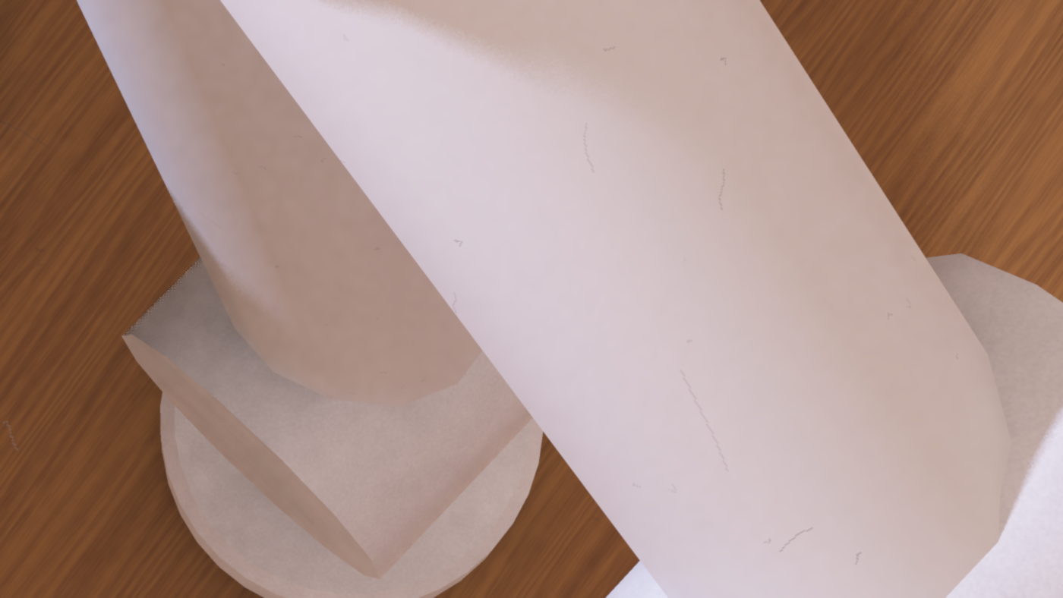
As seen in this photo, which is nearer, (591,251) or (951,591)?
(591,251)

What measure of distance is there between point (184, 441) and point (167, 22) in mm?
391

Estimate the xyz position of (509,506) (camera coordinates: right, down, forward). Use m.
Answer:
(-0.006, 0.059, 0.915)

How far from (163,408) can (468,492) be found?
0.292 feet

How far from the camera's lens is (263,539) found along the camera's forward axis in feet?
2.970

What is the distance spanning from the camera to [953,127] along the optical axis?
984 millimetres

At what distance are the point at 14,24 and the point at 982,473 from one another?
1.750 feet

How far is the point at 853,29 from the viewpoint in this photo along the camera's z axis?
98.6cm

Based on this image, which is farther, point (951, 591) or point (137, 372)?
point (137, 372)

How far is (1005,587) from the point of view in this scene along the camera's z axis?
0.488m

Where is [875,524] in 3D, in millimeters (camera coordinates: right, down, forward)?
(51, 33, 477)

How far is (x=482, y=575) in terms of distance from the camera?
94.5 centimetres

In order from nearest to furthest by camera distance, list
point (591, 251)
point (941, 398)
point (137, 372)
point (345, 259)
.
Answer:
point (591, 251) → point (941, 398) → point (345, 259) → point (137, 372)

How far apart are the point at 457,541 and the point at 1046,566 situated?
0.434m

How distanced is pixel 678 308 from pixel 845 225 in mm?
30

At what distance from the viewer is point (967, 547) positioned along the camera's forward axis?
487mm

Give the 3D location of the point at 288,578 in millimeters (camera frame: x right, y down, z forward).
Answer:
(-68, 78, 904)

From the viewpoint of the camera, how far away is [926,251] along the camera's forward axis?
0.976 m

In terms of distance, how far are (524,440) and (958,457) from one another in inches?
17.30

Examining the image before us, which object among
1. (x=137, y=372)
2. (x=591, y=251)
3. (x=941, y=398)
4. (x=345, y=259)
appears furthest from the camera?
(x=137, y=372)

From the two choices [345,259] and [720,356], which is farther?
[345,259]

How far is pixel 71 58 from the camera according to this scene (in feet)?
3.152

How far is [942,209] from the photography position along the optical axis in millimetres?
979
